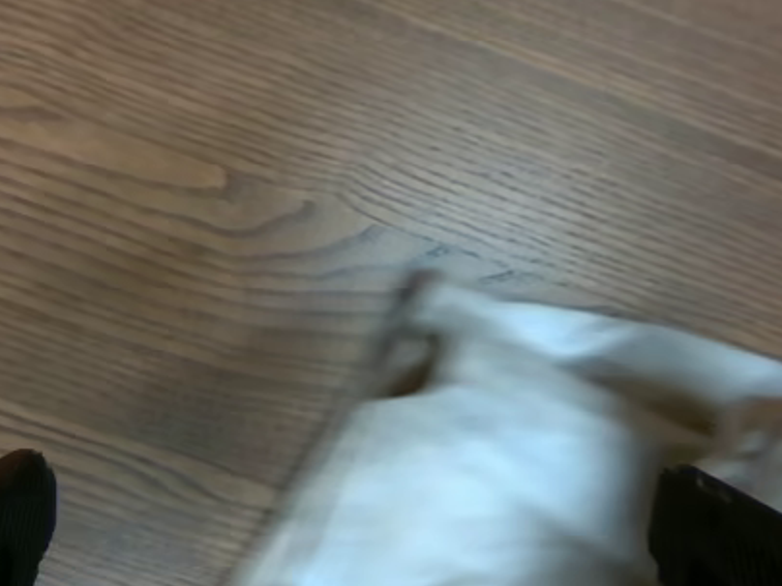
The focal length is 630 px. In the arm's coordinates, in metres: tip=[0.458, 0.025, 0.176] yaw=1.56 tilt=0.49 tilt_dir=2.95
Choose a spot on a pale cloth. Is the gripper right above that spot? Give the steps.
Pale cloth: at (467, 505)
Going straight down, the gripper lands at: (313, 354)
Gap right in the picture ~ 0.071 m
Gap up in the picture ~ -0.068 m
Picture right, in the arm's axes = (cos(yaw), sin(yaw)) = (cos(1.56), sin(1.56)) = (0.011, 1.000)
Picture up, in the arm's axes = (-sin(yaw), cos(yaw)) = (-1.000, 0.011)
Move = gap right * picture right + gap up * picture up = 0.071 * (0.011, 1.000) + (-0.068) * (-1.000, 0.011) = (0.069, 0.070) m
New position = tip + move = (0.458, 0.025) + (0.069, 0.070) = (0.527, 0.095) m
Distance to move = sqrt(0.069**2 + 0.070**2) = 0.098 m
Lined up (within 0.02 m)? 0.098 >= 0.02, so no
